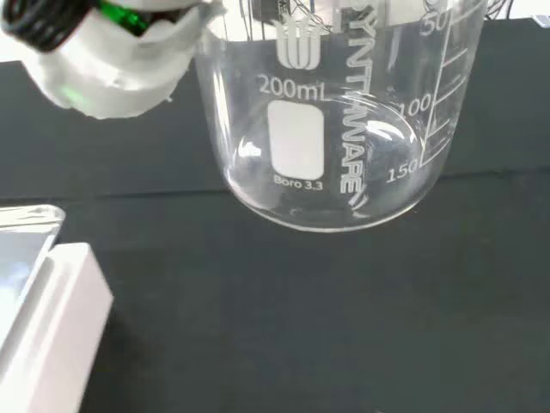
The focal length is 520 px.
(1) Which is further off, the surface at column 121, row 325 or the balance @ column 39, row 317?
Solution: Looks like the surface at column 121, row 325.
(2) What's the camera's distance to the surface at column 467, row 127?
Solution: Its depth is about 483 mm.
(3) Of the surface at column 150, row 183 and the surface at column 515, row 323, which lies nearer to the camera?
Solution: I'd say the surface at column 515, row 323.
